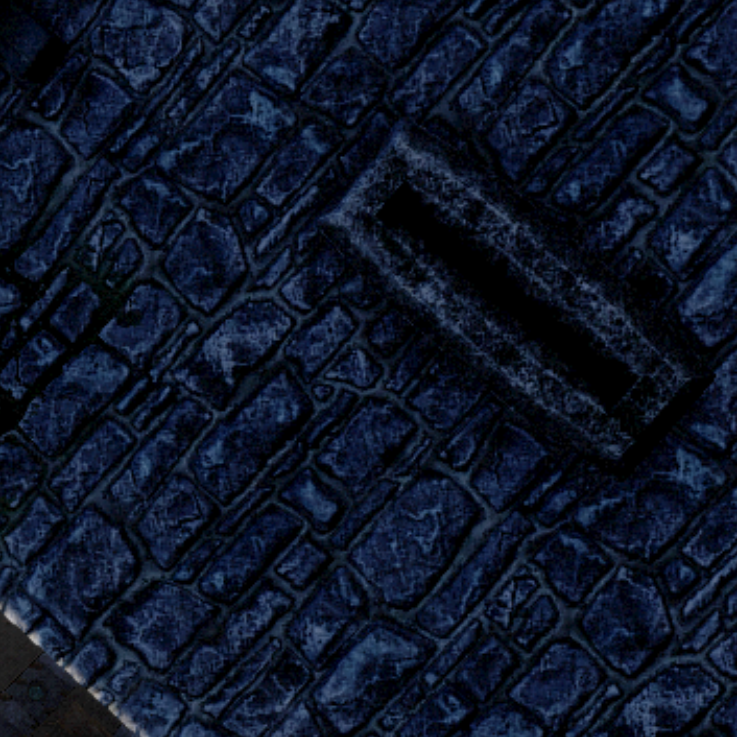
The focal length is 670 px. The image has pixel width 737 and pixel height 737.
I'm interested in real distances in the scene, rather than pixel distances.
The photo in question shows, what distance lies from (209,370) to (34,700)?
45961 millimetres

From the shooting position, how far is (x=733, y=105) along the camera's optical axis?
3759 mm

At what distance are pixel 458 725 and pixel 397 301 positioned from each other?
2.82 meters

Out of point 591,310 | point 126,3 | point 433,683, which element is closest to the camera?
point 591,310

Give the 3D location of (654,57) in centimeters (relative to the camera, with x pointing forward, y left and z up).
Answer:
(377, -178, 194)

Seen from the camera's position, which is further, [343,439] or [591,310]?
[343,439]

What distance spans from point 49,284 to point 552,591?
391cm

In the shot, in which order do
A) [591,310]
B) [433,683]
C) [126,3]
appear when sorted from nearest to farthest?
[591,310] → [126,3] → [433,683]

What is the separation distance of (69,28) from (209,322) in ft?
7.18

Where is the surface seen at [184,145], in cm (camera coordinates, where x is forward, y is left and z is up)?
(435, 122, 150)

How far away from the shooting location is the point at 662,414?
13.2 feet

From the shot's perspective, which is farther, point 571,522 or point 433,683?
point 433,683

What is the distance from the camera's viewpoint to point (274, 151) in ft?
14.0

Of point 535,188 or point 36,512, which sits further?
point 36,512

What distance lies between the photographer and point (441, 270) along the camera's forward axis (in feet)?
13.3

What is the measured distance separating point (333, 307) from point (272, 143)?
115 centimetres

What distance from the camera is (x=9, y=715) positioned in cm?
4121

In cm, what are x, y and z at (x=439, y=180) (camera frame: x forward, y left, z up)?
(391, -43, 116)

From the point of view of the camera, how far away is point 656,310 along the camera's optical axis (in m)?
4.09

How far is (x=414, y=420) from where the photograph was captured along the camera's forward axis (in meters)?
4.47

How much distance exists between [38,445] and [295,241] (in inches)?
89.7

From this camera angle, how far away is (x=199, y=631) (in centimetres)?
500

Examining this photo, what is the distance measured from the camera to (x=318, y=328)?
4.45m
